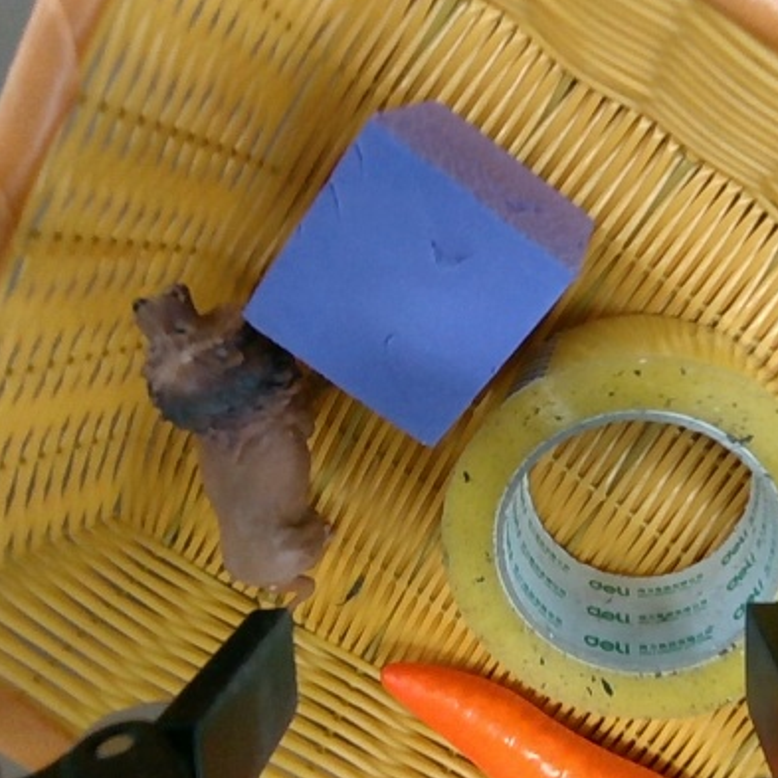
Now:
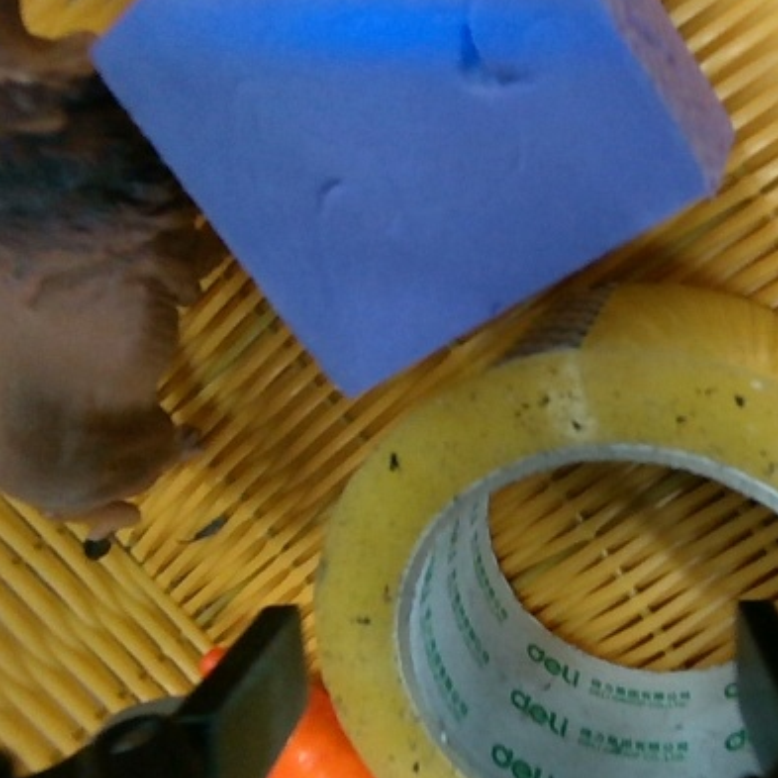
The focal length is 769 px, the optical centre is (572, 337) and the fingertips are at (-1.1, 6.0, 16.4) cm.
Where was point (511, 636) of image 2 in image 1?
[576, 578]
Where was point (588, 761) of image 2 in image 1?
[648, 630]
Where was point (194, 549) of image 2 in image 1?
[349, 606]
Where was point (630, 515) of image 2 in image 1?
[623, 475]
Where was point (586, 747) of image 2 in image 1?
[645, 624]
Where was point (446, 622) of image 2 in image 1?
[529, 573]
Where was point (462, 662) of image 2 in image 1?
[548, 596]
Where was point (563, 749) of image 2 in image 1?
[630, 629]
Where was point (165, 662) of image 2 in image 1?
[356, 691]
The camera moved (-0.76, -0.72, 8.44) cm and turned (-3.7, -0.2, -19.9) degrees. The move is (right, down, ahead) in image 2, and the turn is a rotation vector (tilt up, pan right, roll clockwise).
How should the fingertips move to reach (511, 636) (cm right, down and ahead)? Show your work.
Match in image 1: (576, 578)
Lens distortion: small
Corrected for the turn = (576, 578) rotated by (3.7, 0.2, 19.9) degrees = (506, 513)
Shift in y = 513 - 636 = -123 px
Pixels from centre = 513 - 337 = 176 px
Depth = (focal length · move down - pixels from centre · move ahead) / shift = (769 · (-0.72) - 176 · 8.44) / (-123) = (-553.68 - 1485.44) / (-123) = -2039.12 / (-123) = 16.6 cm
Right of the camera = (x - centre x) · depth / focal length = (511 - 572) · 16.6 / 769 = -1.3 cm
Down from the camera = (y - centre y) · depth / focal length = (636 - 337) · 16.6 / 769 = 6.5 cm
From the fingertips = (right, down, depth) - fingertips = (-1.3, 6.5, 16.6) - (-1.1, 6.0, 16.4) = (-0.2, 0.5, 0.2) cm
Between the fingers? yes
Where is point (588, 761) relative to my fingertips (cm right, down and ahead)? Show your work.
Match in image 1: (648, 630)
Lens distortion: small
Corrected for the turn = (648, 630) rotated by (3.7, 0.2, 19.9) degrees = (555, 584)
Shift in y = 584 - 761 = -177 px
Pixels from centre = 584 - 337 = 247 px
Depth = (focal length · move down - pixels from centre · move ahead) / shift = (769 · (-0.72) - 247 · 8.44) / (-177) = (-553.68 - 2084.68) / (-177) = -2638.36 / (-177) = 14.9 cm
Right of the camera = (x - centre x) · depth / focal length = (588 - 572) · 14.9 / 769 = 0.3 cm
Down from the camera = (y - centre y) · depth / focal length = (761 - 337) · 14.9 / 769 = 8.2 cm
From the fingertips = (right, down, depth) - fingertips = (0.3, 8.2, 14.9) - (-1.1, 6.0, 16.4) = (1.4, 2.2, -1.5) cm
Between the fingers? no
